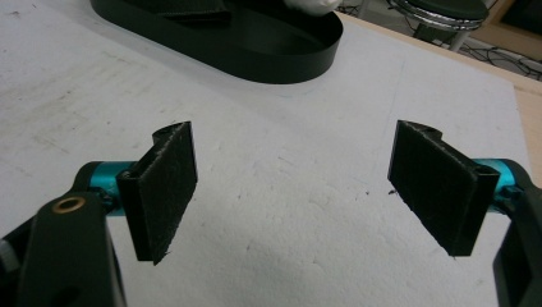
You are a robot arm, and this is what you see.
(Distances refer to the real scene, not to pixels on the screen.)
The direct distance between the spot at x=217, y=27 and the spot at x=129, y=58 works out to 10.3 centimetres.
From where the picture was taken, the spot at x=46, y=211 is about 6.4 centimetres away.
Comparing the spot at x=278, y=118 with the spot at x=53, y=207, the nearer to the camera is the spot at x=53, y=207.
